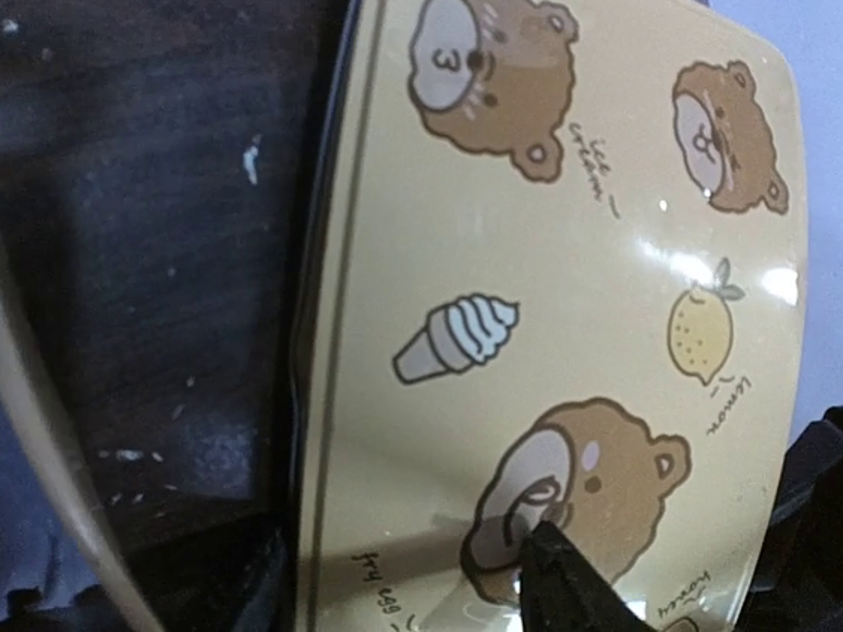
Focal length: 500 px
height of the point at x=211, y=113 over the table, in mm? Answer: 0
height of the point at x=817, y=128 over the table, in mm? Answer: 76
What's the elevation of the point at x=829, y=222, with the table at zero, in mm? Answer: 84
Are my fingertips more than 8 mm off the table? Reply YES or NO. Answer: YES.
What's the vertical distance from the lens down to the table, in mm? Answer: 83
